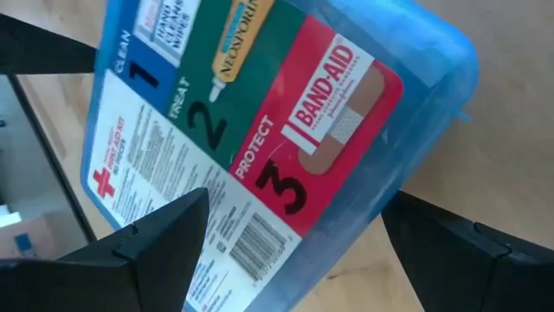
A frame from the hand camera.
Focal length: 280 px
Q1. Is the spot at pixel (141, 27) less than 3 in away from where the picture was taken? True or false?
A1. False.

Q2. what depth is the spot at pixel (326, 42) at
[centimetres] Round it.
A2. The camera is 8 cm from the spot at pixel (326, 42).

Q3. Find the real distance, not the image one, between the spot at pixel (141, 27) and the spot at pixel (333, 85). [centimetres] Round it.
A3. Roughly 8 cm.

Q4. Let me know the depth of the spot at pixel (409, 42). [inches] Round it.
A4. Roughly 3 in.

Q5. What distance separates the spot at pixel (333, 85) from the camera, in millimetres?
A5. Its depth is about 84 mm.

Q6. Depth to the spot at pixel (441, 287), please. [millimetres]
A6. Depth: 75 mm.

